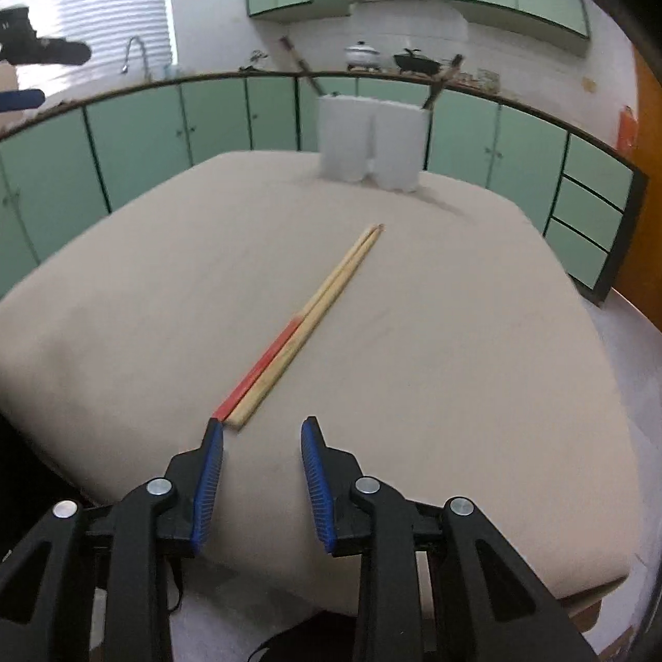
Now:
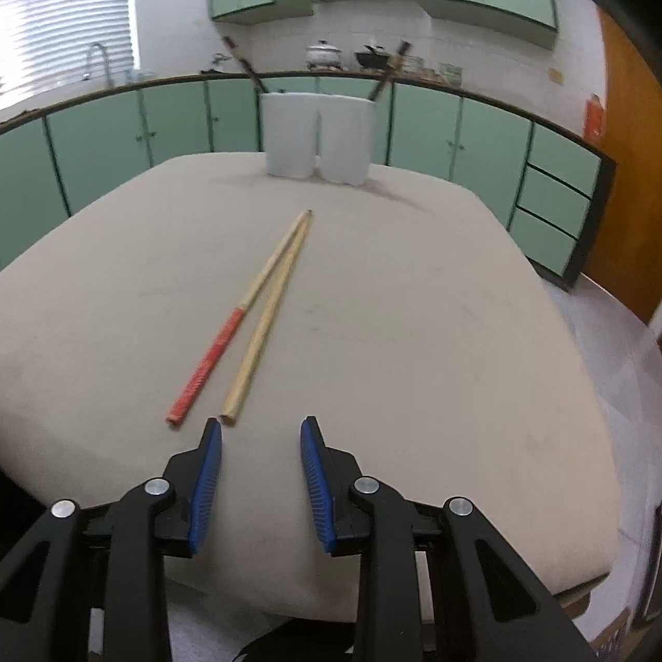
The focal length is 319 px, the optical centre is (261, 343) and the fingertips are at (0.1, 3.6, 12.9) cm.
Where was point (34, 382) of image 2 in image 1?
[86, 370]
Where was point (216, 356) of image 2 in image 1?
[267, 361]
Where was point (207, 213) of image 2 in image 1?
[266, 211]
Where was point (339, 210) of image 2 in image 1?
[391, 216]
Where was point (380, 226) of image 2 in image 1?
[434, 234]
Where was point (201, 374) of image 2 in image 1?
[251, 378]
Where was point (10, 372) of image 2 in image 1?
[59, 359]
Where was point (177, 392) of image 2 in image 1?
[224, 396]
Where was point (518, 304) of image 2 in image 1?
[560, 320]
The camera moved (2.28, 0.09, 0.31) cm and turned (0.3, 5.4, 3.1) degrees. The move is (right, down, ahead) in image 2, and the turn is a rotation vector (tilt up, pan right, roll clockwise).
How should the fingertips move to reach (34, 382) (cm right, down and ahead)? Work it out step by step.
Same point in image 1: (86, 370)
Lens distortion: too large to triangulate
Depth by eye: about 15.6 cm
Right of the camera: about -13.8 cm
Down from the camera: about 2.4 cm
From the fingertips = (right, down, depth) - fingertips = (-13.8, 2.4, 15.6) - (0.1, 3.6, 12.9) = (-13.9, -1.2, 2.7) cm
Between the fingers? no
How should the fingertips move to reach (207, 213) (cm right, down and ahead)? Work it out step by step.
Same point in image 1: (266, 211)
Lens distortion: too large to triangulate
Depth by eye: about 30.7 cm
Right of the camera: about -5.6 cm
Down from the camera: about -13.5 cm
From the fingertips = (right, down, depth) - fingertips = (-5.6, -13.5, 30.7) - (0.1, 3.6, 12.9) = (-5.7, -17.1, 17.8) cm
Between the fingers? no
